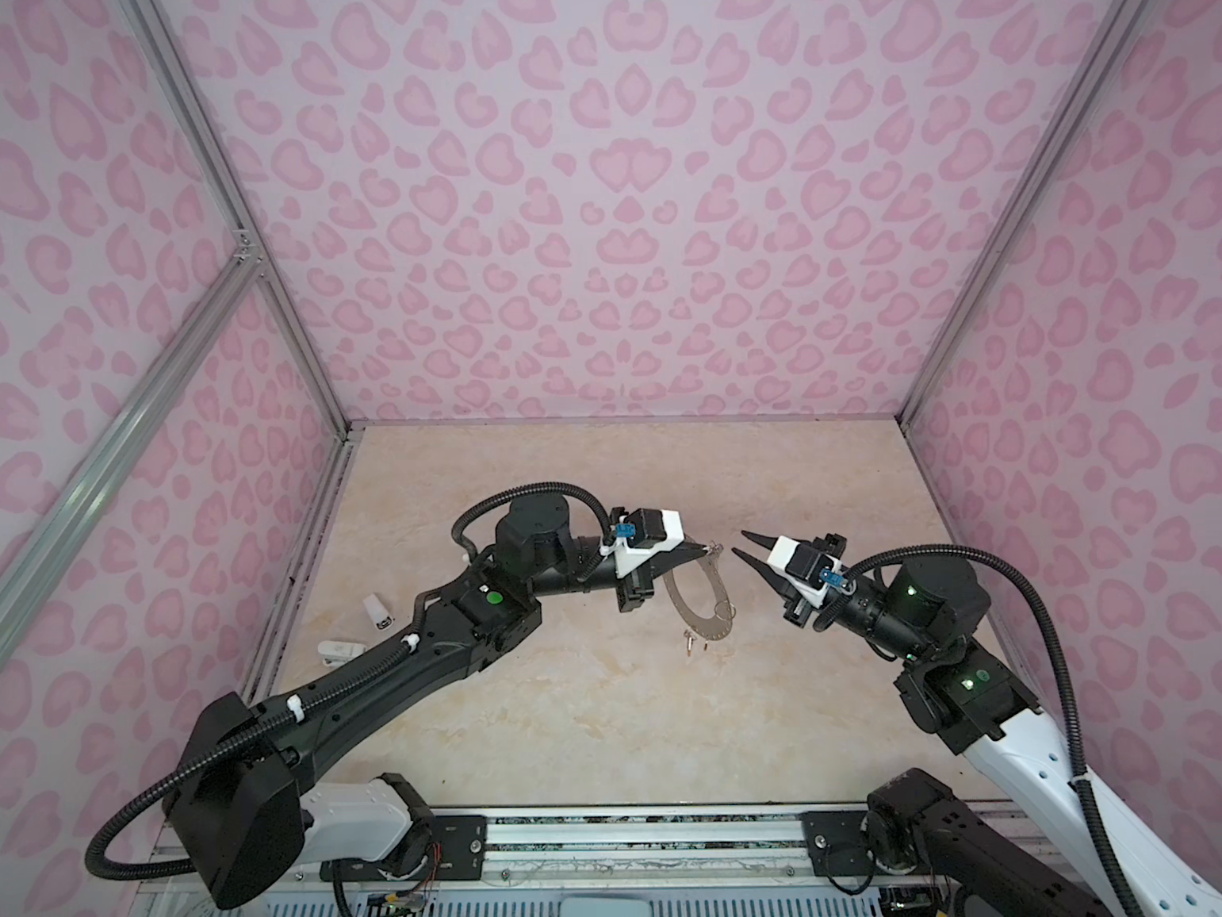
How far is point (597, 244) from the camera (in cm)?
98.3
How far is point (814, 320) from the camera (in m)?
1.096
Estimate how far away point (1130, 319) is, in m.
0.768
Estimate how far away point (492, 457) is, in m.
1.186
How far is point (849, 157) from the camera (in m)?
0.880
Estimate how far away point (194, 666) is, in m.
0.834
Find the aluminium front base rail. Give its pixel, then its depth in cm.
(706, 847), 76.3 cm
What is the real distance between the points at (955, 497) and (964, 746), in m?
0.745
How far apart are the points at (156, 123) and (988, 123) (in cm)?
112.7
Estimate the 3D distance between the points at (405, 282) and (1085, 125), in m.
1.027
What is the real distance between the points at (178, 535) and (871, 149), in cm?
112.7
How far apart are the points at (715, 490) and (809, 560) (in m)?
0.598
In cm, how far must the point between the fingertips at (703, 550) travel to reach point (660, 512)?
12.3
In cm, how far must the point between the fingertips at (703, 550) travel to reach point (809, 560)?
14.4
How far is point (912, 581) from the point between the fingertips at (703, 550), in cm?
20.8
